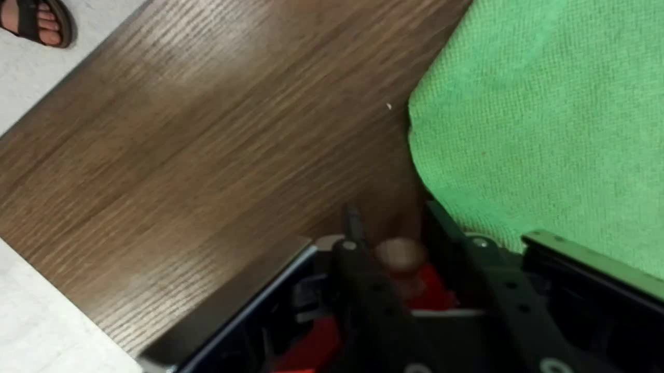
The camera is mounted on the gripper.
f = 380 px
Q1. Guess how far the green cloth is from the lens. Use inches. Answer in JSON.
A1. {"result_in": 7}

